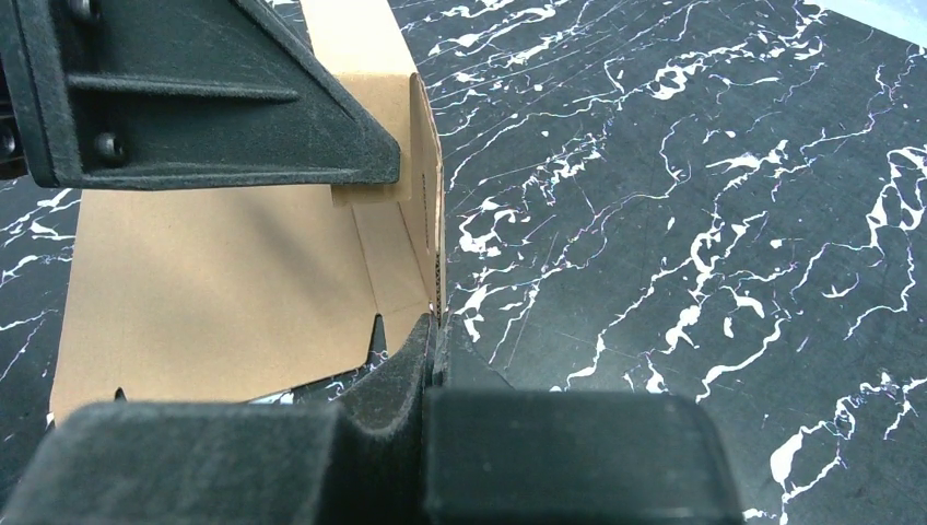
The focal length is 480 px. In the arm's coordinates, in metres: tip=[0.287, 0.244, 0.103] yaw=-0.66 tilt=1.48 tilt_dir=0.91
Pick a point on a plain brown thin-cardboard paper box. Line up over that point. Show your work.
Plain brown thin-cardboard paper box: at (236, 281)
Going straight down, the gripper lands at: (451, 412)
Error right in the picture ≈ -0.120 m
Error up in the picture ≈ 0.074 m
Picture right, in the arm's axes = (cos(yaw), sin(yaw)) = (cos(-0.66), sin(-0.66)) = (0.790, -0.613)
Picture up, in the arm's axes = (-sin(yaw), cos(yaw)) = (0.613, 0.790)
Move = error right × picture right + error up × picture up = -0.120 × (0.790, -0.613) + 0.074 × (0.613, 0.790) = (-0.049, 0.132) m
New position = tip + move = (0.287, 0.244) + (-0.049, 0.132) = (0.238, 0.376) m
Distance to move = √((-0.049)² + 0.132²) = 0.141 m
Lined up to begin with (within 0.02 m)? 0.141 ≥ 0.02, so no
